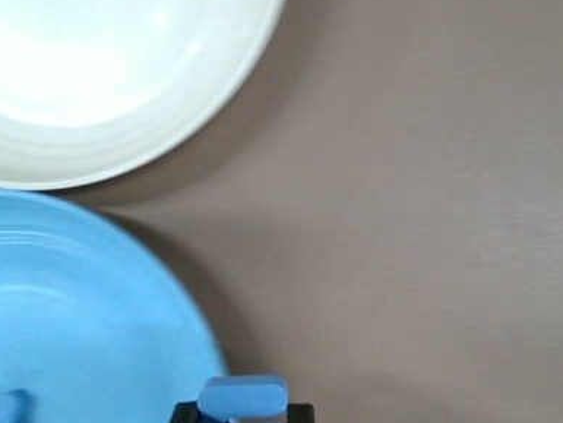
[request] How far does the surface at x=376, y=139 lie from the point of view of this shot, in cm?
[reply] ~23.1 cm
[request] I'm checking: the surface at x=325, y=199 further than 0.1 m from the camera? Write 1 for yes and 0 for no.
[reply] 1
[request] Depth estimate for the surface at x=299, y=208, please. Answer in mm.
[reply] ~232 mm
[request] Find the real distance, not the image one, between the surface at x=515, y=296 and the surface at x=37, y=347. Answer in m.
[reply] ~0.195 m
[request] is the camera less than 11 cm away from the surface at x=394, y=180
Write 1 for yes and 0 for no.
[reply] 0
